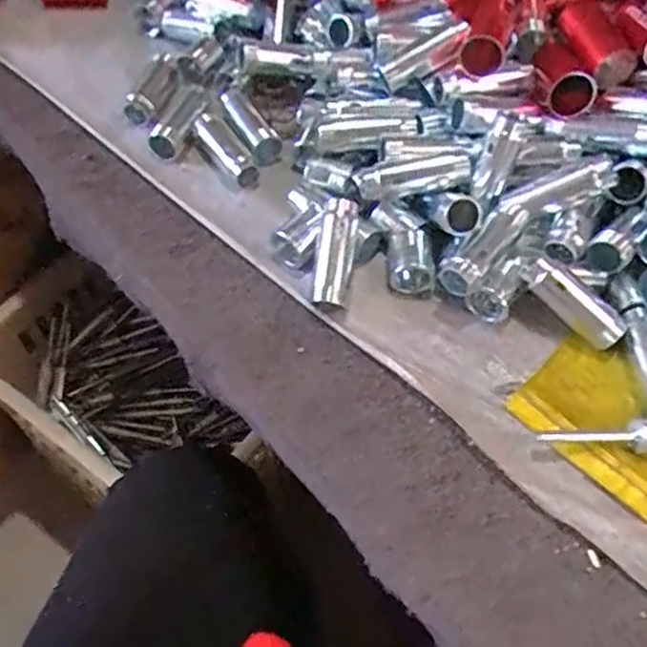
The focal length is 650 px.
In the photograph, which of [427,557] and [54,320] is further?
[54,320]

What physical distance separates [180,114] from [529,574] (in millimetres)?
410

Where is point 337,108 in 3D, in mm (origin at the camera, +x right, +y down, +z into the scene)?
(10, -159, 482)

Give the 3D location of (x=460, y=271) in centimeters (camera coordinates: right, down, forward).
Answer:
(8.3, -3.2, 39.5)

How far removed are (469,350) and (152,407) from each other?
1.704 feet

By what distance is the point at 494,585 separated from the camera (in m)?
0.323

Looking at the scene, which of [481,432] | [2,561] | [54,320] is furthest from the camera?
[2,561]

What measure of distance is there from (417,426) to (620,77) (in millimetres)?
279

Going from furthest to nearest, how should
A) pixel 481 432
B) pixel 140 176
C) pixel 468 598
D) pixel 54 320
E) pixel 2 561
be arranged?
pixel 2 561
pixel 54 320
pixel 140 176
pixel 481 432
pixel 468 598

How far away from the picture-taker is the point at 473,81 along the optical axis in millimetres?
456

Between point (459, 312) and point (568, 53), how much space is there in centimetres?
20.9

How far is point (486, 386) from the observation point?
39.3cm

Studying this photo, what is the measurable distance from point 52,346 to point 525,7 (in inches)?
26.79

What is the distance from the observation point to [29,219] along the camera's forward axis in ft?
2.296

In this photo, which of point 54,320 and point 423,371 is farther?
point 54,320

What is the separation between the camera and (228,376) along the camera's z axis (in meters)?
0.397

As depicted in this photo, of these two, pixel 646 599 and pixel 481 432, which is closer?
pixel 646 599

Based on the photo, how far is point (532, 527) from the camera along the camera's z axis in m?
0.343

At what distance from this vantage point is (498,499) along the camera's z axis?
35.2 cm

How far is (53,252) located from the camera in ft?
2.481

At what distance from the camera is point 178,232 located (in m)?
0.462

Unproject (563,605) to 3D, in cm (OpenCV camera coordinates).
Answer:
(11.7, 13.8, 31.9)

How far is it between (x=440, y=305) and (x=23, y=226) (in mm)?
493
